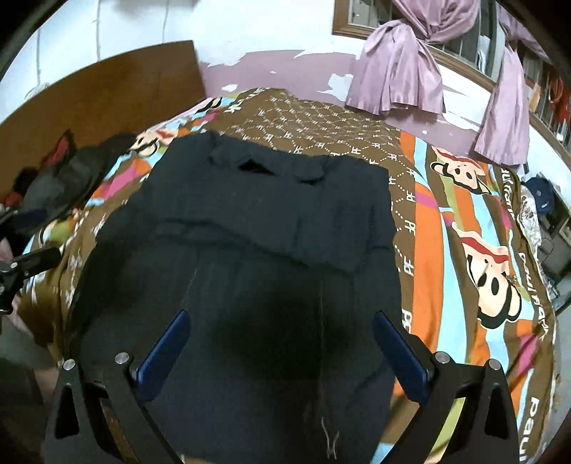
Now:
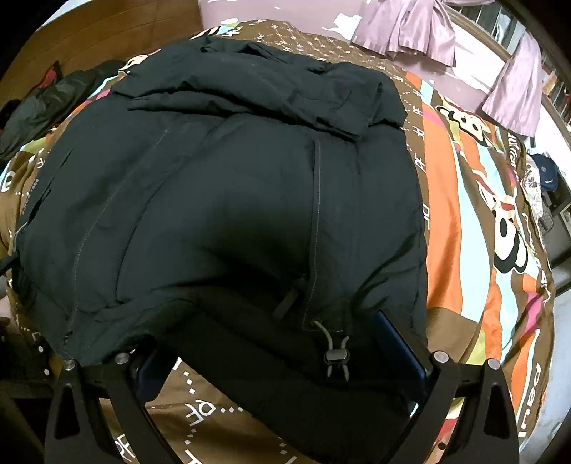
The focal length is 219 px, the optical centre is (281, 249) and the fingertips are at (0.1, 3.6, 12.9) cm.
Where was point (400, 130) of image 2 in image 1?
[389, 251]
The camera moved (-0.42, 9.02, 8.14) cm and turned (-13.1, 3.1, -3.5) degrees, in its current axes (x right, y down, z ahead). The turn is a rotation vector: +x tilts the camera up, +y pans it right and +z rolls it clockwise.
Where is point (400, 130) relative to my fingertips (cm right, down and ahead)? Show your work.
Same point in image 1: (389, 251)
Lens distortion: too large to triangulate
Depth by eye ~ 21.1 cm
Right of the camera ~ 14.6 cm
Down from the camera ~ -14.5 cm
Offset = (right, down, depth) - fingertips = (14.6, -14.5, 21.1) - (0.1, 3.6, 12.9) = (14.5, -18.1, 8.2) cm
Between the fingers? no
